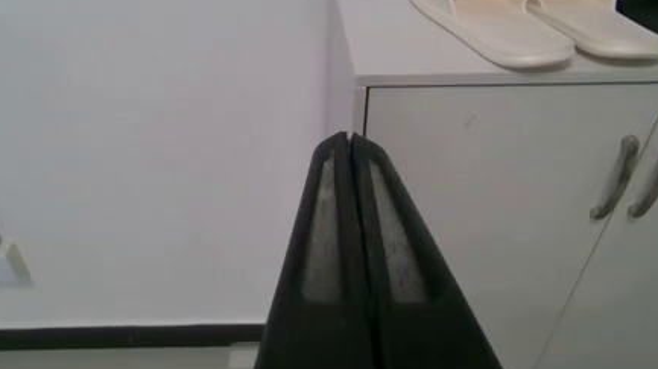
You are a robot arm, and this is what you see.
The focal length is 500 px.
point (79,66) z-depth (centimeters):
67.5
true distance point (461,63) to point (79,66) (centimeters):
53.8
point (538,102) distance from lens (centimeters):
42.4
